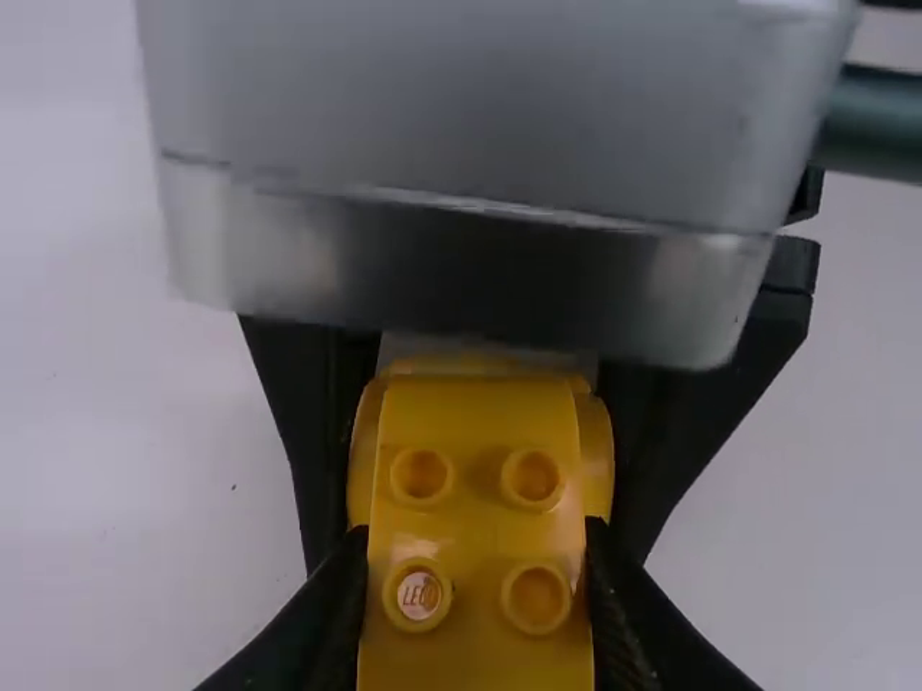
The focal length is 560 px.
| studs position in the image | 532,480 |
